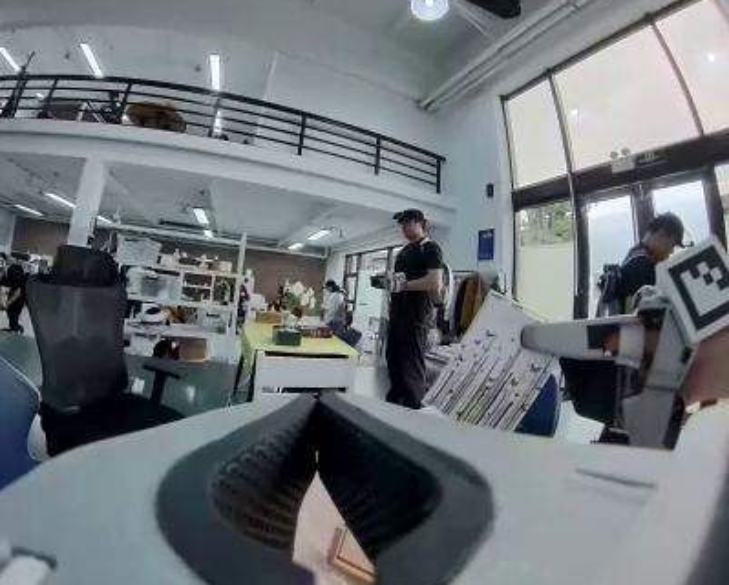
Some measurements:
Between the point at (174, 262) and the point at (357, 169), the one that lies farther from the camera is the point at (357, 169).
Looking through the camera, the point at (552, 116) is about 3.2 m away.
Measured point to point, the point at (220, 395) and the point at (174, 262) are 1.7 m apart.
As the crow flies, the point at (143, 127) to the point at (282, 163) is 2.3 m.
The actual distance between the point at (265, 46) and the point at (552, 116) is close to 4.5 m.
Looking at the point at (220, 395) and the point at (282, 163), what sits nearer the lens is the point at (220, 395).
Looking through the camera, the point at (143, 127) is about 2.8 m away.
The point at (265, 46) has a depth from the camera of 3.2 m.
